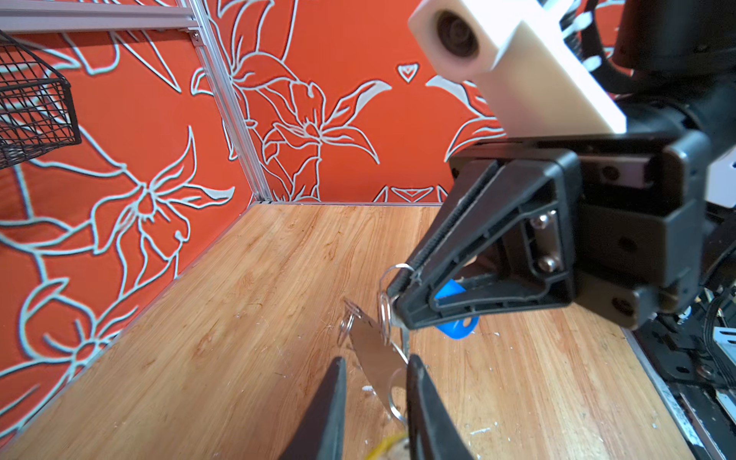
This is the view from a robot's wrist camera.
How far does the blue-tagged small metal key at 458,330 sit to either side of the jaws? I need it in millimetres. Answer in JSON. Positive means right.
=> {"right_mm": 43}
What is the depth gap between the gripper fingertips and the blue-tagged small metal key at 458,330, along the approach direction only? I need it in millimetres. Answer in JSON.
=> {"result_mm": 30}
